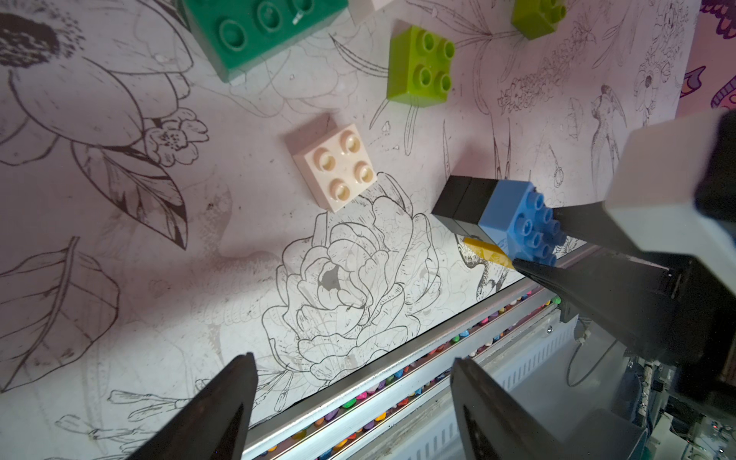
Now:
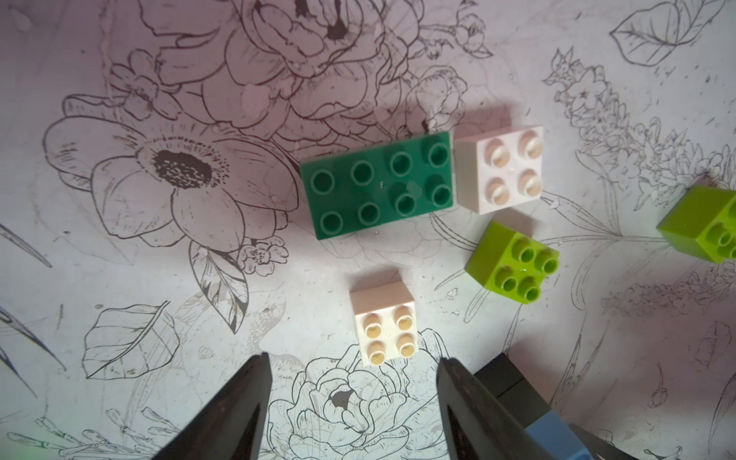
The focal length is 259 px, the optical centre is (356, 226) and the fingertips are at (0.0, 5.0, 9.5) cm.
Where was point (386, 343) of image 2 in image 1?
[345, 179]
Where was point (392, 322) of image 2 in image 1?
[342, 152]
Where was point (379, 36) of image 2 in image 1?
out of view
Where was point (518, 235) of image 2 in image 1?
[415, 29]
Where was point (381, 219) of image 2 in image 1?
[284, 23]
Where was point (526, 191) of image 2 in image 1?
out of view
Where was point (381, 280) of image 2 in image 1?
[318, 131]
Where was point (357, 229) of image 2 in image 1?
[266, 46]
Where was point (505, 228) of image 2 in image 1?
[404, 31]
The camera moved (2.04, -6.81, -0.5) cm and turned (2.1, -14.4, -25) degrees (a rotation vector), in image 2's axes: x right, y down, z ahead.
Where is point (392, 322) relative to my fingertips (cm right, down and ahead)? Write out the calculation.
In image 1: (342, 152)
Lens distortion: small
Without the rotation = (342, 152) rotated by (-2.1, 14.4, 25) degrees = (437, 175)
Parallax in y = 175 - 322 = -147 px
Pixels from centre = 175 - 226 = -51 px
Depth = (focal length · move down - pixels from centre · move ahead) / parallax = (259 · (-6.81) - (-51) · (-0.5)) / (-147) = (-1763.79 - 25.5) / (-147) = -1789.29 / (-147) = 12.2 cm
Right of the camera ≈ 1.7 cm
Down from the camera ≈ 4.3 cm
From the fingertips = (right, down, depth) - fingertips = (1.7, 4.3, 12.2) - (0.0, 5.0, 9.5) = (1.7, -0.7, 2.7) cm
Between the fingers? no
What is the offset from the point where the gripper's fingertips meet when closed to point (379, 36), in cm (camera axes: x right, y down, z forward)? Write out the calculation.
In image 1: out of view, so can't triangulate
Estimated depth ≈ 11.0 cm
Right of the camera ≈ 1.0 cm
Down from the camera ≈ -7.6 cm
From the fingertips = (right, down, depth) - fingertips = (1.0, -7.6, 11.0) - (0.0, 5.0, 9.5) = (1.0, -12.6, 1.5) cm
Between the fingers? no
